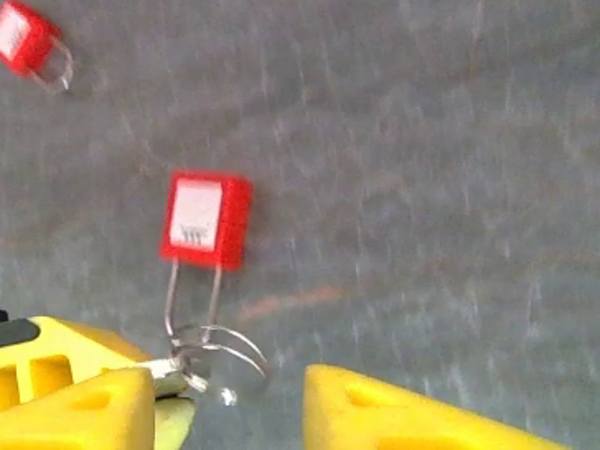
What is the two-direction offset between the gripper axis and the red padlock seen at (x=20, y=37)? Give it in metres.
left: 0.137 metres, then down: 0.043 metres
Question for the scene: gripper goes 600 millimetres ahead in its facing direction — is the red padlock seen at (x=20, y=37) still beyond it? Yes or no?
no
